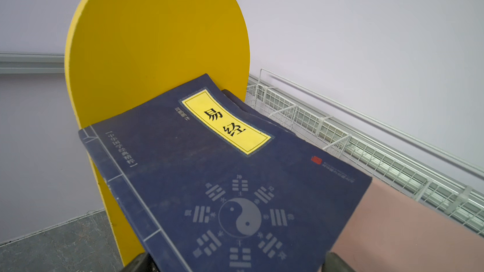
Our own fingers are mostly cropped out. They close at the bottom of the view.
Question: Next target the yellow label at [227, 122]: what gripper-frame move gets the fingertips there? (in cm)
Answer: 0.5cm left; 3.2cm up; 10.5cm forward

